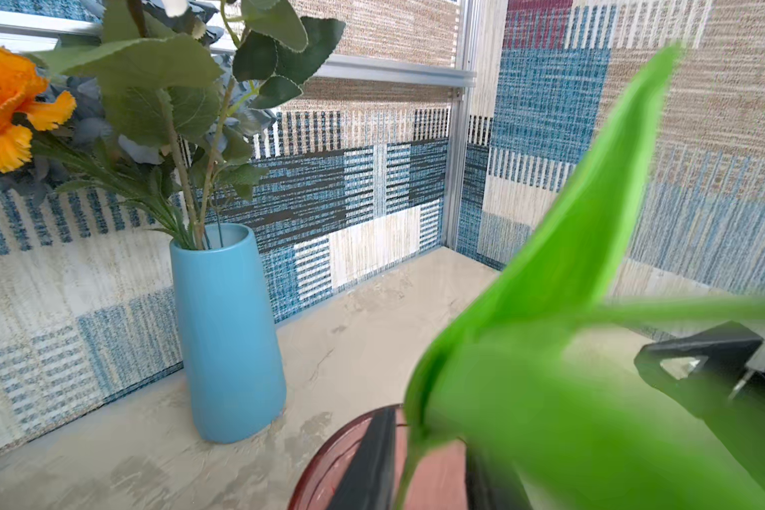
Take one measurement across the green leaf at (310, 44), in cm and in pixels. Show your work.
True span ≈ 4.3 cm
Edge pixels: (287, 77), (329, 18)
Apparent span = √((329 − 287)² + (77 − 18)²) = 72 px
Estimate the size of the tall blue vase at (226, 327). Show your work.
True span ≈ 22.4 cm
Edge pixels: (208, 225), (246, 437)
Apparent span = √((246 − 208)² + (437 − 225)²) = 215 px
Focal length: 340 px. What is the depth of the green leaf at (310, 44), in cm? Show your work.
Depth = focal length × true span ÷ apparent span = 340 × 4.3 ÷ 72 = 20.3 cm
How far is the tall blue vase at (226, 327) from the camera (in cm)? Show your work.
Depth = focal length × true span ÷ apparent span = 340 × 22.4 ÷ 215 = 35.4 cm
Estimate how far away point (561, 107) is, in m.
0.655
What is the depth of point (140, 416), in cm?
39.8
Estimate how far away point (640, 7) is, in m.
0.538
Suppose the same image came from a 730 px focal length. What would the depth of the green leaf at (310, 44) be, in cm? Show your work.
Depth = focal length × true span ÷ apparent span = 730 × 4.3 ÷ 72 = 43.6 cm
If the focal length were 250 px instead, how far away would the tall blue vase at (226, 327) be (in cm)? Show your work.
Depth = focal length × true span ÷ apparent span = 250 × 22.4 ÷ 215 = 26.0 cm
